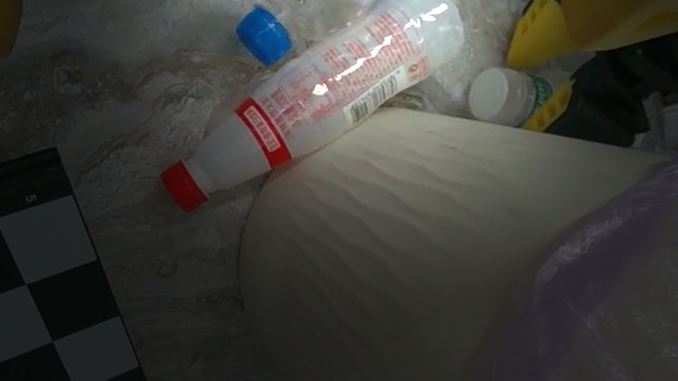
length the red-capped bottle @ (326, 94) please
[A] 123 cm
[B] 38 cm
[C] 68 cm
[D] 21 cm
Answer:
[D] 21 cm
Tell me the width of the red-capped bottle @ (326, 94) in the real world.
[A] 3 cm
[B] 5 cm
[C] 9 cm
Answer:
[B] 5 cm
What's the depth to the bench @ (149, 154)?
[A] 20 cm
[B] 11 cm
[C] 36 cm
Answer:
[C] 36 cm
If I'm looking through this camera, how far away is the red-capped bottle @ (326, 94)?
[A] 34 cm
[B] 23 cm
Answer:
[A] 34 cm
